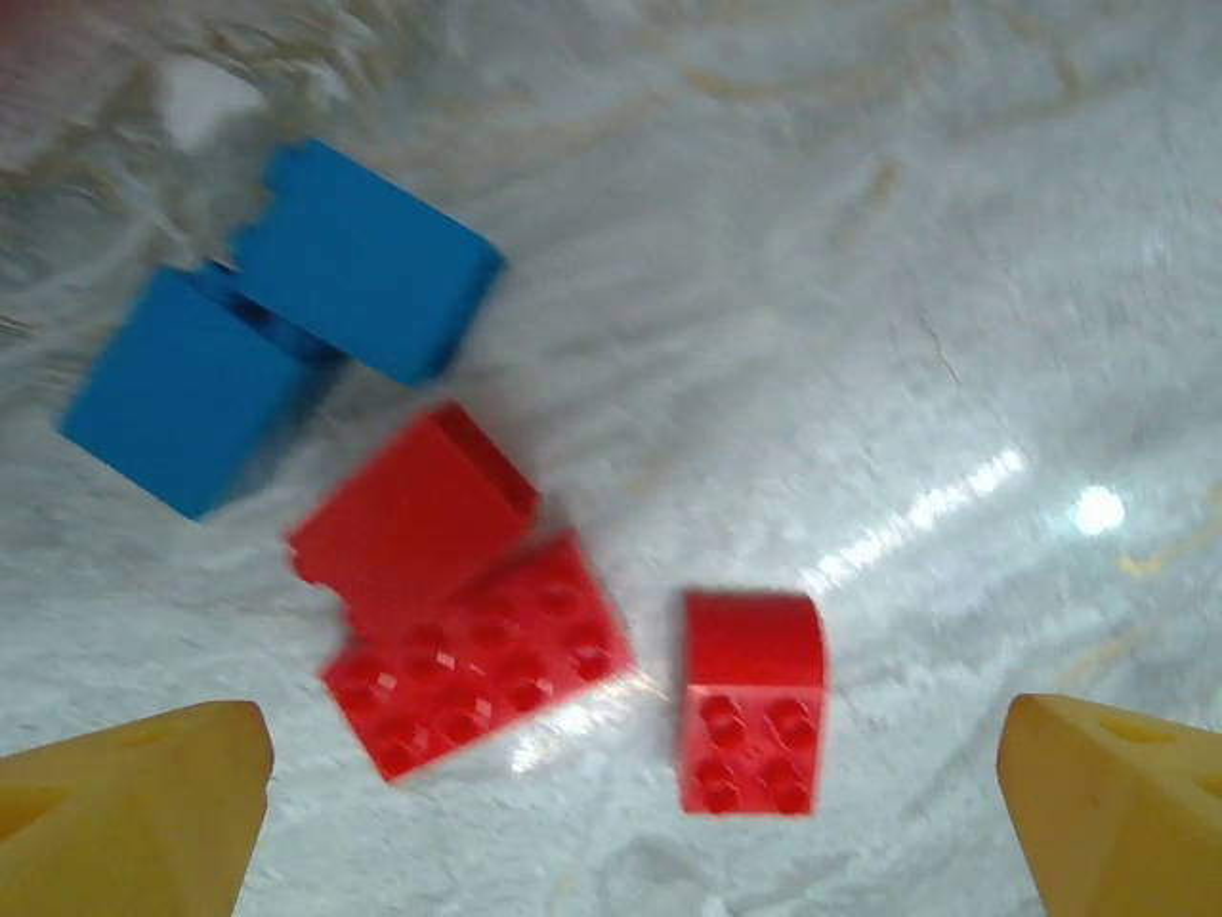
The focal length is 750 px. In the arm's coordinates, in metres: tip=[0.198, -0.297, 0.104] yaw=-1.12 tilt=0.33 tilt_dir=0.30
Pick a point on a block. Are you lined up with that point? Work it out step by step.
Block: pixel (411, 518)
Going straight down, the gripper lands at: (611, 560)
Gap right in the image ~ -0.040 m
Gap up in the image ~ 0.017 m
Image right, in the arm's axes = (cos(yaw), sin(yaw)) = (cos(-1.12), sin(-1.12)) = (0.436, -0.900)
Image up, in the arm's axes = (-sin(yaw), cos(yaw)) = (0.900, 0.436)
Move = gap right * image right + gap up * image up = -0.040 * (0.436, -0.900) + 0.017 * (0.900, 0.436) = (-0.002, 0.043) m
Goal = tip + move = (0.198, -0.297) + (-0.002, 0.043) = (0.196, -0.254) m
Length of the move = sqrt((-0.002)**2 + 0.043**2) = 0.043 m
Lined up (within 0.02 m)? 0.043 >= 0.02, so no
